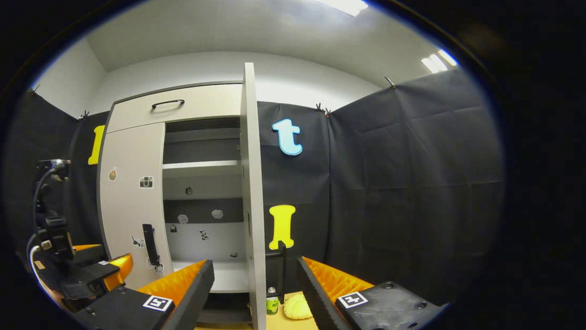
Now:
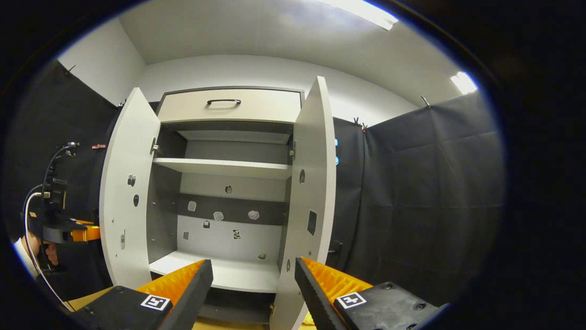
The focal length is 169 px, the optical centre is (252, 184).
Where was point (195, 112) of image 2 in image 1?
[141, 117]
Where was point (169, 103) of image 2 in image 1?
[117, 111]
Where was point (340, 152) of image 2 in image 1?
[302, 139]
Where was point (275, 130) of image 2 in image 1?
[224, 125]
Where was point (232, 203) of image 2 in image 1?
[195, 204]
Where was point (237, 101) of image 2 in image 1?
[181, 101]
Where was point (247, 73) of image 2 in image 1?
[203, 70]
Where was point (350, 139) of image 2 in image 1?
[313, 125]
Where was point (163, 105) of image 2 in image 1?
[112, 115]
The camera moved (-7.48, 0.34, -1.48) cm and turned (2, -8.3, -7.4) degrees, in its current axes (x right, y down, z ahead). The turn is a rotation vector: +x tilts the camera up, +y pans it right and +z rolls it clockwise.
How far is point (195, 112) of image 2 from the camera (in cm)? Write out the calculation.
Same point in image 1: (141, 117)
Lens distortion: too large to triangulate
Depth ≈ 50.0 cm
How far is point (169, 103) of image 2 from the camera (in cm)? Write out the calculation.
Same point in image 1: (117, 111)
Lens distortion: too large to triangulate
Depth ≈ 50.8 cm
